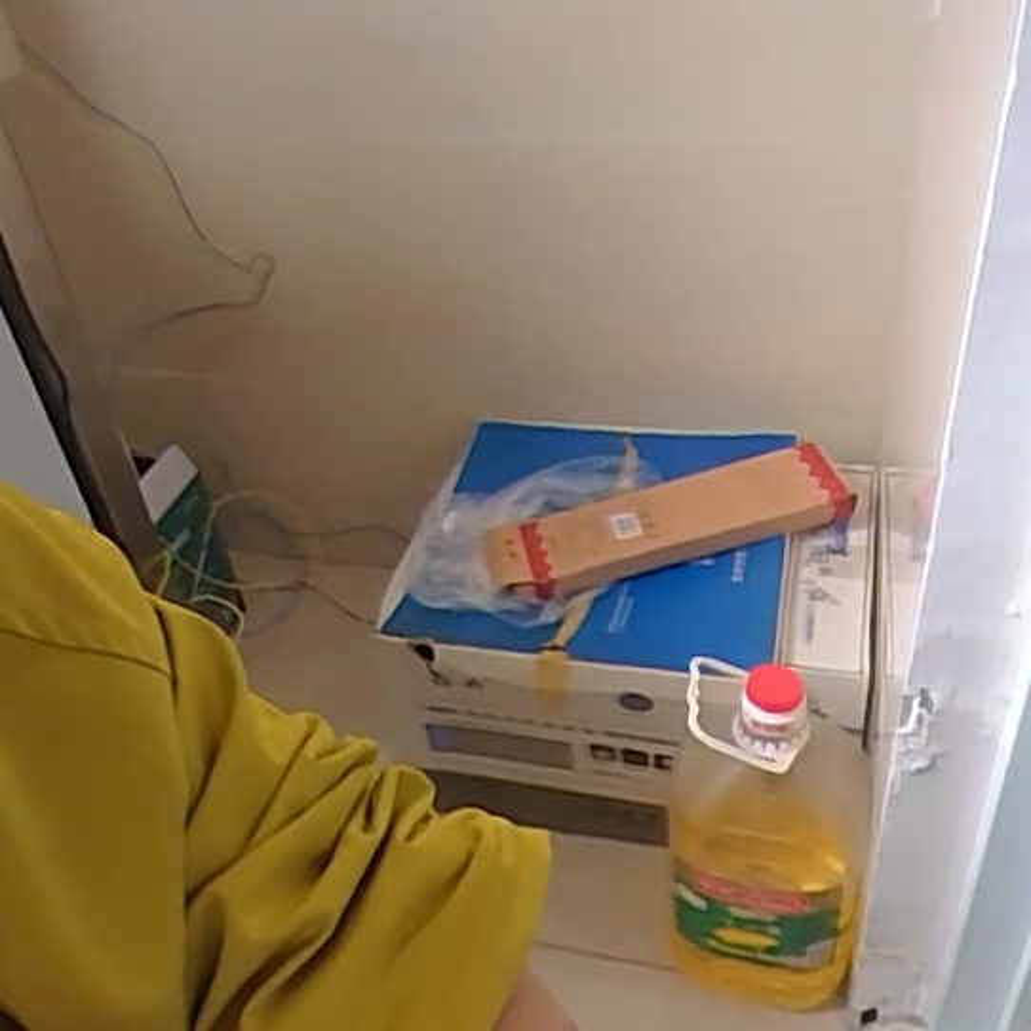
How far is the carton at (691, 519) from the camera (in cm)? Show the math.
Opposite edges: (490, 575), (840, 477)
Physical size ≈ 36.0 cm
Apparent size = sqrt((840 - 490)^2 + (575 - 477)^2) = 363 px
Focal length ≈ 1080 px
Distance from the camera = focal length * physical size / apparent size = 1080 * 36.0 / 363 = 107.1 cm
